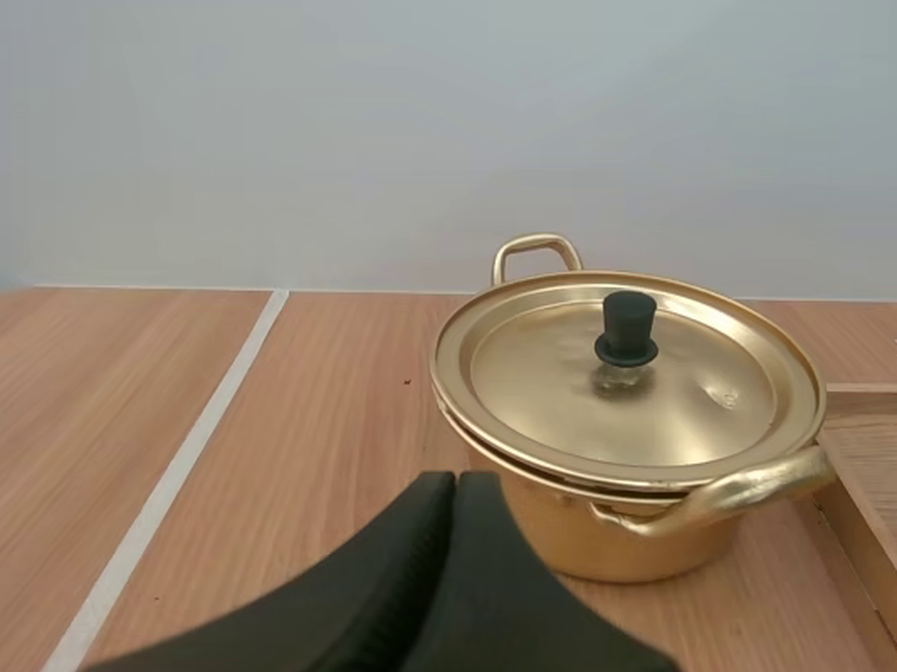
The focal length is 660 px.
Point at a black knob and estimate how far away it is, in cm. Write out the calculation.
Pixel: (624, 346)
Edges: (626, 291), (626, 367)
Apparent size = 367 - 291 = 76 px
True size ≈ 3.2 cm
Depth = focal length × true size / apparent size = 660 × 3.2 / 76 = 27.8 cm
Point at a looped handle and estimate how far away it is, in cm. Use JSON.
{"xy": [538, 239], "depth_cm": 36.5}
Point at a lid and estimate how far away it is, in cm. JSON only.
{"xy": [660, 388], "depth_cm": 26.9}
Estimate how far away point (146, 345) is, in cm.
42.0
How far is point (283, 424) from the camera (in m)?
0.358
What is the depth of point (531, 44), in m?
0.409
